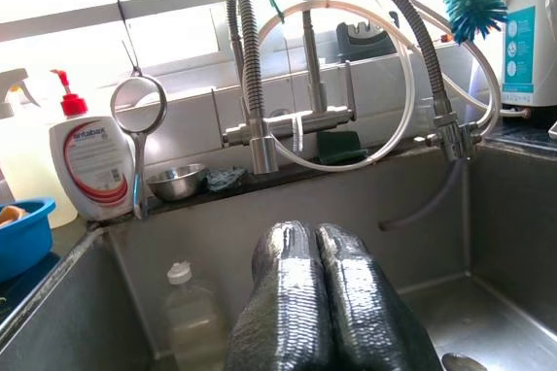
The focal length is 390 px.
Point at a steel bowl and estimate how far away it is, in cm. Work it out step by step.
Position in the image: (180, 183)
Edges: (150, 190), (205, 176)
Size in the image = √((205 − 150)² + (190 − 176)²) = 57 px
True size ≈ 7.6 cm
Distance = focal length × true size ÷ size in the image = 390 × 7.6 ÷ 57 = 52.0 cm
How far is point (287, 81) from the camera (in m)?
0.55
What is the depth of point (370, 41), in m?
0.60
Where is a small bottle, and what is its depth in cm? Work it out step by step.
Position in the image: (197, 328)
Edges: (169, 327), (222, 316)
Size in the image = √((222 − 169)² + (327 − 316)²) = 54 px
True size ≈ 7.2 cm
Distance = focal length × true size ÷ size in the image = 390 × 7.2 ÷ 54 = 52.0 cm
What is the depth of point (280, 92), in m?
0.55
